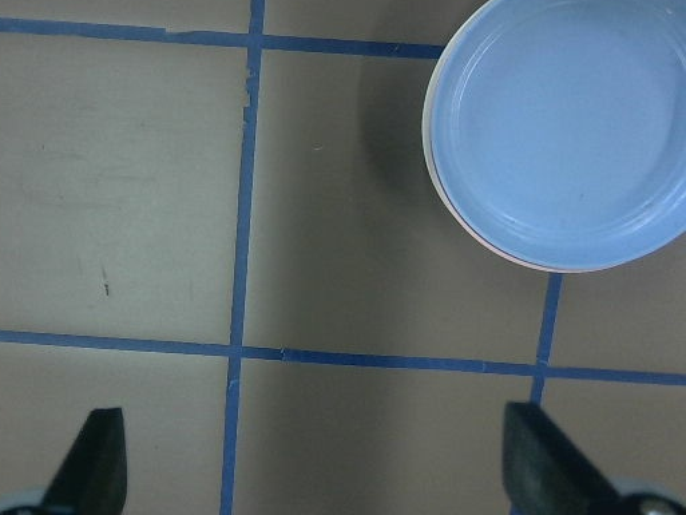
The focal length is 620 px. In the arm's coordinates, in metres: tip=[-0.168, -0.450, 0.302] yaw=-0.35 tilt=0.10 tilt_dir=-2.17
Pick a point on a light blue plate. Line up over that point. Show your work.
Light blue plate: pixel (559, 87)
Spot straight below the gripper: (287, 190)
Error right in the picture ≈ 0.193 m
Error up in the picture ≈ 0.075 m
Picture right, in the arm's axes = (cos(yaw), sin(yaw)) = (cos(-0.35), sin(-0.35)) = (0.939, -0.343)
Picture up, in the arm's axes = (-sin(yaw), cos(yaw)) = (0.343, 0.939)
Move = error right · picture right + error up · picture up = 0.193 · (0.939, -0.343) + 0.075 · (0.343, 0.939) = (0.207, 0.004) m
Goal = tip + move = (-0.168, -0.450) + (0.207, 0.004) = (0.039, -0.446) m
Distance to move = √(0.207² + 0.004²) = 0.207 m
Lined up already (within 0.02 m)? 0.207 ≥ 0.02, so no
